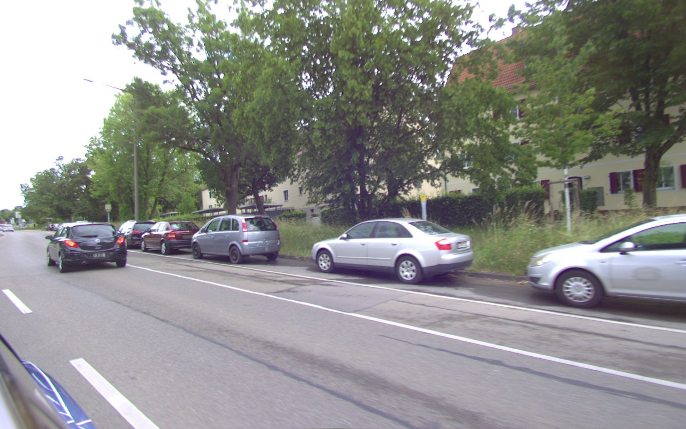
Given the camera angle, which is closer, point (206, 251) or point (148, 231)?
point (206, 251)

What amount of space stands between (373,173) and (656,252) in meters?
9.87

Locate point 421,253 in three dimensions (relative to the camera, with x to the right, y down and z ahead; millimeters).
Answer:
(1786, 837, 7622)

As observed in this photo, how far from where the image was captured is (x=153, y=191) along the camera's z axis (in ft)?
134

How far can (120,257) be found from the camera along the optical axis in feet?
34.0

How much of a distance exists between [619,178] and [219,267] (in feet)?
77.7

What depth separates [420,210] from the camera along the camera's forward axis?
21.7m

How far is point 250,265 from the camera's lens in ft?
38.0

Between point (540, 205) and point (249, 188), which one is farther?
point (249, 188)

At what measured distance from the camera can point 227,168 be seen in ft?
90.0

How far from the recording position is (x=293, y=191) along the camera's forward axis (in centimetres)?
4493

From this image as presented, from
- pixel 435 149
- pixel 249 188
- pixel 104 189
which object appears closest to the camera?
pixel 435 149

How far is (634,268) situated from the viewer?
17.1 ft

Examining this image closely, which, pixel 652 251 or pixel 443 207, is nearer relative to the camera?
pixel 652 251

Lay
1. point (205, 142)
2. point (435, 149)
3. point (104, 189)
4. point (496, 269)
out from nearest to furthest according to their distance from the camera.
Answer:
point (496, 269), point (435, 149), point (205, 142), point (104, 189)

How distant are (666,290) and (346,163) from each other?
1009 cm

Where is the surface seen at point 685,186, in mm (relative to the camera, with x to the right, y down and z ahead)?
(18854, -1440, 19299)

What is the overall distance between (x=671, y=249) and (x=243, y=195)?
123 ft

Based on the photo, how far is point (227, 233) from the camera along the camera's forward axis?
12022 mm

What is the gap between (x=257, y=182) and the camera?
126ft

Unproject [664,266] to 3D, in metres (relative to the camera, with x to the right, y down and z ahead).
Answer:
(4.59, 0.72, 5.01)

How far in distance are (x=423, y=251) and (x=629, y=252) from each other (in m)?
3.41

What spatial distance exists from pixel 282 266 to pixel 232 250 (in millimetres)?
1866
